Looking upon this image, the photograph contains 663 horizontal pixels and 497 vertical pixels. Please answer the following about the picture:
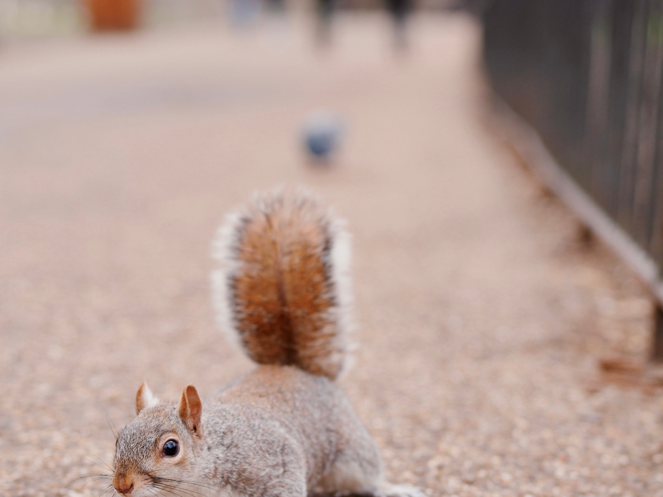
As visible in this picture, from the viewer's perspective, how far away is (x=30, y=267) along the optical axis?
476 centimetres

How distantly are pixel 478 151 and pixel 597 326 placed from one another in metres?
4.77

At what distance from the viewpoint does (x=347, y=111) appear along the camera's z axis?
1094 centimetres

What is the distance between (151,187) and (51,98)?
5267mm

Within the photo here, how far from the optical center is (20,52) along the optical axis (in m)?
18.0

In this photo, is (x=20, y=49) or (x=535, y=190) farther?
(x=20, y=49)

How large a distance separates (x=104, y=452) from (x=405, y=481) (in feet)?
2.77

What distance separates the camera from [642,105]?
4.27 metres

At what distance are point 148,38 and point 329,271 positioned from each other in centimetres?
2004

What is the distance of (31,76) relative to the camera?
1377 cm

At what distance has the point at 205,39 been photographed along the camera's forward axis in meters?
21.1

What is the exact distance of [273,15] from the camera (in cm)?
2252

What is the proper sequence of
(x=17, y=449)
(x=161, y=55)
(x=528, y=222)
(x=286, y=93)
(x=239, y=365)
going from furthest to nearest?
(x=161, y=55), (x=286, y=93), (x=528, y=222), (x=239, y=365), (x=17, y=449)

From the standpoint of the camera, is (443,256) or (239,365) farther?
(443,256)

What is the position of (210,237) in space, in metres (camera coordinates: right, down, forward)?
(-0.68, -0.06, 5.60)

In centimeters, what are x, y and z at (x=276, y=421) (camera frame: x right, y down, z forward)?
(-13, 41, 238)

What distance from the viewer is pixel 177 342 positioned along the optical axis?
12.6 feet

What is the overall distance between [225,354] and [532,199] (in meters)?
3.62

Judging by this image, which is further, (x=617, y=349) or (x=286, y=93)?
(x=286, y=93)

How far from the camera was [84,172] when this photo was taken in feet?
24.2

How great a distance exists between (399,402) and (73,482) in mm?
1164

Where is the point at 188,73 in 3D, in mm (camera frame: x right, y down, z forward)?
(-2093, -2559, 14495)

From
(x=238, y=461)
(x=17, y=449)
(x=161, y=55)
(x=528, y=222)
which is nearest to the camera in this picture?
(x=238, y=461)
